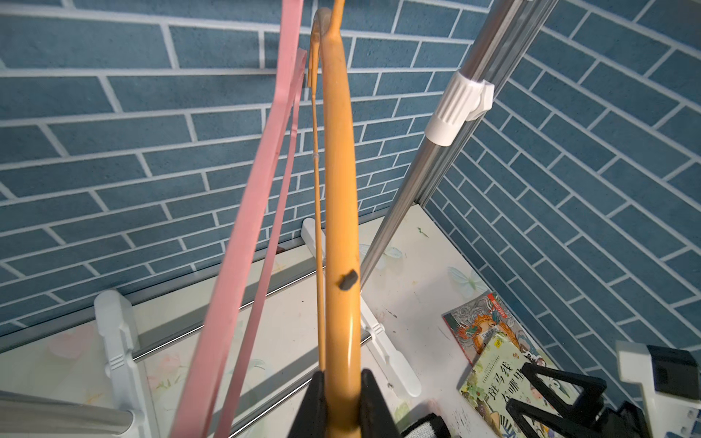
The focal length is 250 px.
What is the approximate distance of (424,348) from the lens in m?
0.495

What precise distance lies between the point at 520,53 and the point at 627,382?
0.520 meters

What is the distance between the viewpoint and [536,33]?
44.8 centimetres

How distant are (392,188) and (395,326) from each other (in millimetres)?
333

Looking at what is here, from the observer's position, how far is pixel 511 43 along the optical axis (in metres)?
0.462

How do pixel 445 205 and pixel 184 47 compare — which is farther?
pixel 445 205

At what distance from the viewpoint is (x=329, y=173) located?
73 mm

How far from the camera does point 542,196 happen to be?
0.513 m

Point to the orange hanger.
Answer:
[340,171]

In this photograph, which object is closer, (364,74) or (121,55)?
(121,55)

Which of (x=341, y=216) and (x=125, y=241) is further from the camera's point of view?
(x=125, y=241)

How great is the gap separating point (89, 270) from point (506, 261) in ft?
2.737

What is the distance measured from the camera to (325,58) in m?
0.092

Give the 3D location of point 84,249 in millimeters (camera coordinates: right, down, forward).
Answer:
(-363, 19, 344)

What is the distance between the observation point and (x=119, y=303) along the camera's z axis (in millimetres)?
383

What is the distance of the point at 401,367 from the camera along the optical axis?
42.3cm

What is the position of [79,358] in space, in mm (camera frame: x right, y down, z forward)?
(-399, 176, 369)

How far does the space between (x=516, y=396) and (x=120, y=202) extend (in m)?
0.726
